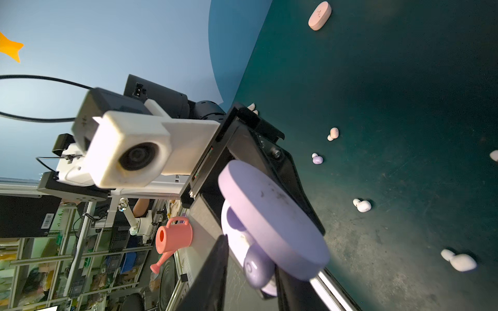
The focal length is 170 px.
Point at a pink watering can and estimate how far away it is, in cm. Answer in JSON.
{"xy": [173, 235], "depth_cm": 70.7}
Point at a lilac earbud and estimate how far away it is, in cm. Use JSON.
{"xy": [261, 272], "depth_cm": 8.4}
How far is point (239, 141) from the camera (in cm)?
12.6
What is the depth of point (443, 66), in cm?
26.2
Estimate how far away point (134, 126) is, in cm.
8.1
